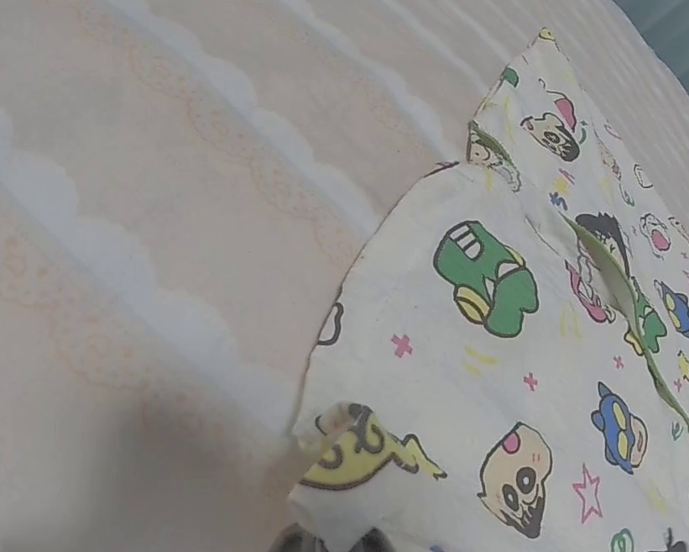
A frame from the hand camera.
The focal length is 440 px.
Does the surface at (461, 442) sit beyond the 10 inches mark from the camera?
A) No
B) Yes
A) No
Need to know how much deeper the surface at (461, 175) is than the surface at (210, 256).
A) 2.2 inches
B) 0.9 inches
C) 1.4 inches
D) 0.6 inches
A) 2.2 inches
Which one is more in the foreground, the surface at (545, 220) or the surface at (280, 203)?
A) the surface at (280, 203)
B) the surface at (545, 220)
A) the surface at (280, 203)
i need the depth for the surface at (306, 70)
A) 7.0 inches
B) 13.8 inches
A) 7.0 inches
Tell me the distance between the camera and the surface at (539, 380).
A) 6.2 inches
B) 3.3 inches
A) 6.2 inches
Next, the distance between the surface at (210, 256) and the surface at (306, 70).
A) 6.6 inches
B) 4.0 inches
B) 4.0 inches
